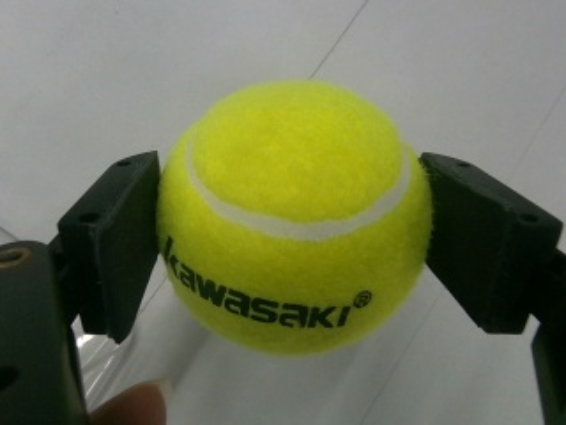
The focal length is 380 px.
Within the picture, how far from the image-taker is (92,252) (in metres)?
0.073

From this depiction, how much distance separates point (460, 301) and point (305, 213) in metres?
0.046

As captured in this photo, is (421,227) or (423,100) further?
(423,100)

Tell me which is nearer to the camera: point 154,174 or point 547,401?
point 547,401

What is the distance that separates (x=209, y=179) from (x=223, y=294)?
26mm

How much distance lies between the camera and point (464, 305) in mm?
93

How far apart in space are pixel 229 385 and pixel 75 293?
0.083 m

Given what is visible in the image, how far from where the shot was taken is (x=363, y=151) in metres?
0.089

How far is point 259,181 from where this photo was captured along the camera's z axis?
0.084 m

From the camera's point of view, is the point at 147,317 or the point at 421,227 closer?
the point at 421,227

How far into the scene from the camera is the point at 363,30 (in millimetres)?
165

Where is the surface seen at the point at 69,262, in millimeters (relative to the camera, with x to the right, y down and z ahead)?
(-43, 10, 74)

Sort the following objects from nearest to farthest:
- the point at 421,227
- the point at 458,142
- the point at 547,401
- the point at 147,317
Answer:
the point at 547,401 < the point at 421,227 < the point at 147,317 < the point at 458,142

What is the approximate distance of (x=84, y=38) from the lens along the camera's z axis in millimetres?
154

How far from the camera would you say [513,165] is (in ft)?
0.535

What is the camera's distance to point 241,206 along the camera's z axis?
0.269 feet

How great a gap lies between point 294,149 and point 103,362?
10.9 centimetres

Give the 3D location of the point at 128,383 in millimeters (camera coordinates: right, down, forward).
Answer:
(-57, 63, 137)

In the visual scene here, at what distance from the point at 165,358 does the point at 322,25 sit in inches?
5.86

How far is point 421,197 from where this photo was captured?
95 mm

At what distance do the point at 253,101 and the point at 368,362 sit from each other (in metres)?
0.105

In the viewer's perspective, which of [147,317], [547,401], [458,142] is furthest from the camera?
[458,142]

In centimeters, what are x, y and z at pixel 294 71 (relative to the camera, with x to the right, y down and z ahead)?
(0.5, -5.9, 15.9)
